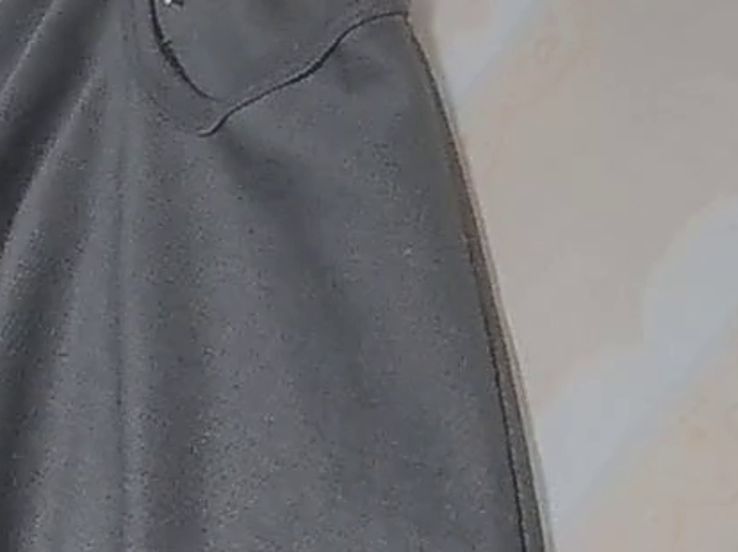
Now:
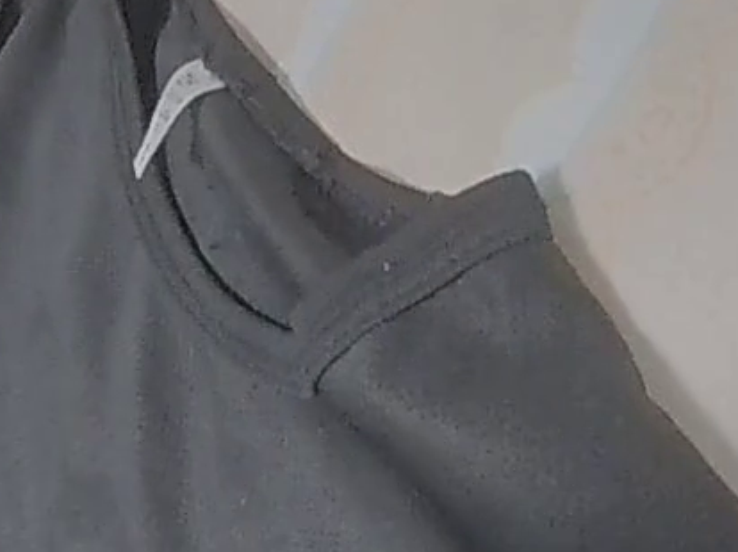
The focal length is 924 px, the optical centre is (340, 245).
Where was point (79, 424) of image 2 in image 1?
[59, 230]
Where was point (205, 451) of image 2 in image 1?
[195, 224]
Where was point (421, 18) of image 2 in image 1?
out of view
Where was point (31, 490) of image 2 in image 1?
out of view
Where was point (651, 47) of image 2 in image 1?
out of view
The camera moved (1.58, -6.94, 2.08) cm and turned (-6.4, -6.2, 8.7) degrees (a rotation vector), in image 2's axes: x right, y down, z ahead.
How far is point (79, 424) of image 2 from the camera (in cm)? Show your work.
Match in image 1: (59, 230)
Lens distortion: too large to triangulate
Depth ≈ 23.5 cm
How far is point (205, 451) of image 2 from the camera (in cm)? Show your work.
Match in image 1: (195, 224)
Lens distortion: small
Corrected for the turn = (195, 224) rotated by (6.4, 6.2, -8.7) degrees = (286, 136)
Parallax in y = 136 - 451 = -315 px
Pixels from centre = 136 - 245 = -109 px
Depth = (focal length × move down - pixels from centre × move ahead) / parallax = (924 × (-6.94) - (-109) × 2.08) / (-315) = (-6412.56 - (-226.72)) / (-315) = -6185.84 / (-315) = 19.6 cm
